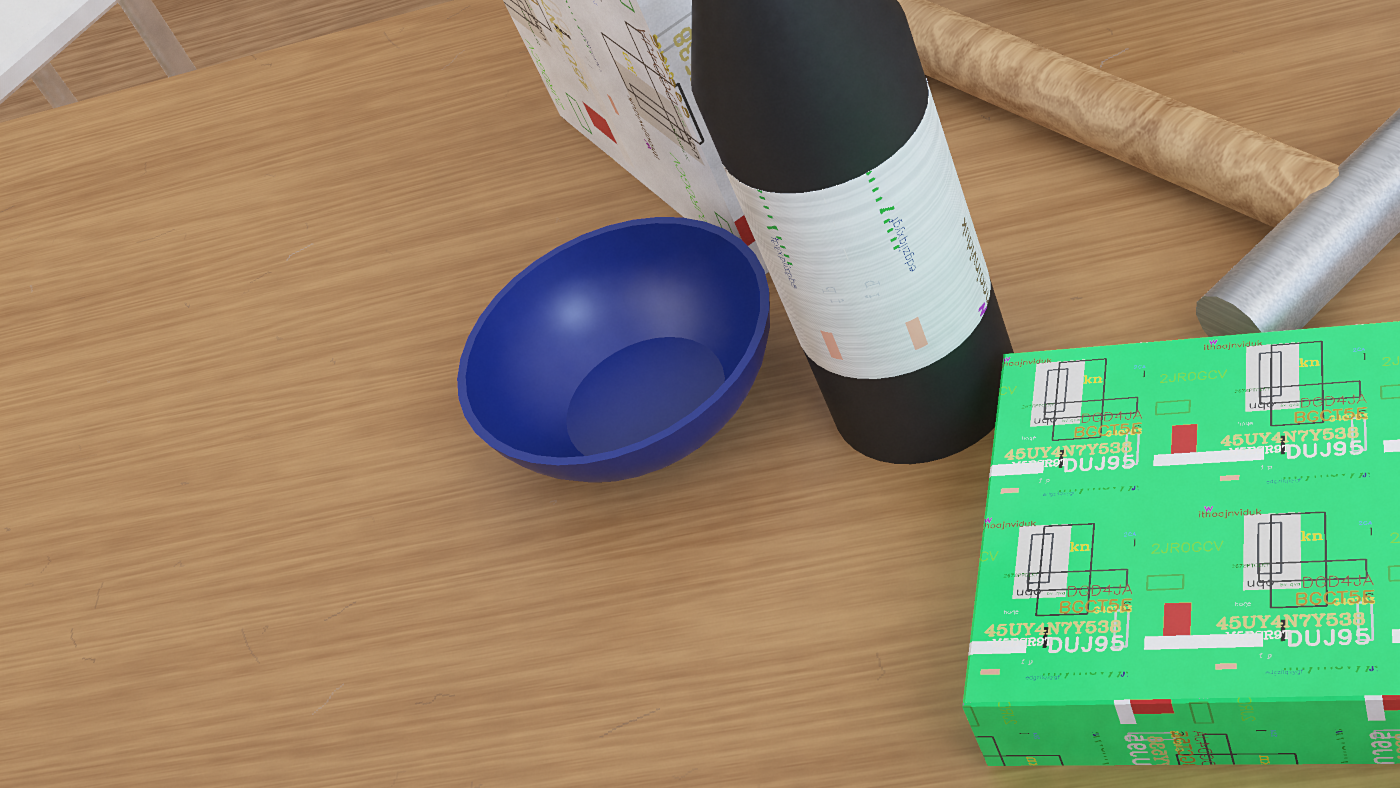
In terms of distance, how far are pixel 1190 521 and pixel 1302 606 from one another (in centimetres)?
4.0

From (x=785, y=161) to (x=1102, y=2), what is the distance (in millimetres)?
251

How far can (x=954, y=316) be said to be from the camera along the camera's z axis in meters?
0.56

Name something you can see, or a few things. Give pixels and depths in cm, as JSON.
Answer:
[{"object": "bowl", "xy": [618, 350], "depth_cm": 66.6}]

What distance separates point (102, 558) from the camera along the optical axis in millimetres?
689

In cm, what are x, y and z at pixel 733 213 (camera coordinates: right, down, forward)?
(1.1, -6.0, 65.0)

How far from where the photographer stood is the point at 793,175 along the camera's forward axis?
51.1 cm

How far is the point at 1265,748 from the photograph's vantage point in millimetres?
484

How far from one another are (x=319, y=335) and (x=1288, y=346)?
363 millimetres

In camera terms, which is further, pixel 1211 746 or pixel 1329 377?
pixel 1329 377

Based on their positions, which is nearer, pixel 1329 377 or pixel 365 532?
pixel 1329 377

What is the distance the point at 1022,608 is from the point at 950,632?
0.144ft

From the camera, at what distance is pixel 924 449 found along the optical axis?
589 millimetres

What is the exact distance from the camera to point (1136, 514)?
51.6 cm

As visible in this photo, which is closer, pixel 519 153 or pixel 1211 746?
pixel 1211 746

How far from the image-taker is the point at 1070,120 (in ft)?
2.12

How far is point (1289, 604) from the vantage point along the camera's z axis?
48.3 cm

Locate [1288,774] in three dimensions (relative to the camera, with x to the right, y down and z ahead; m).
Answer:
(0.147, 0.095, 0.487)
